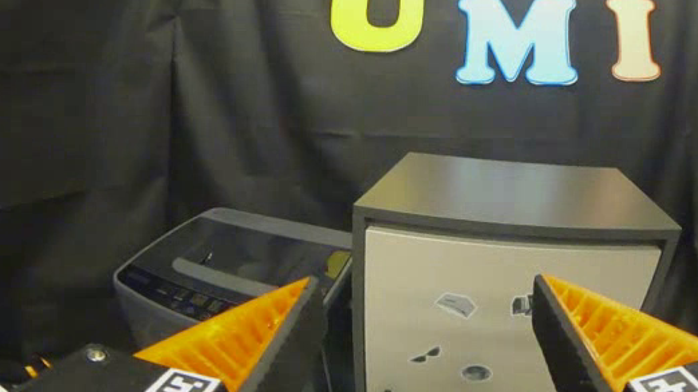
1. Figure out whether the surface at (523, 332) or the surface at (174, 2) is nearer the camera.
The surface at (523, 332).
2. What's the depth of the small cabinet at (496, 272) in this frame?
19.5 inches.
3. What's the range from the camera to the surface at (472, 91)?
47.1 inches.
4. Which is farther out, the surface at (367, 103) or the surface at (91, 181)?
The surface at (367, 103).
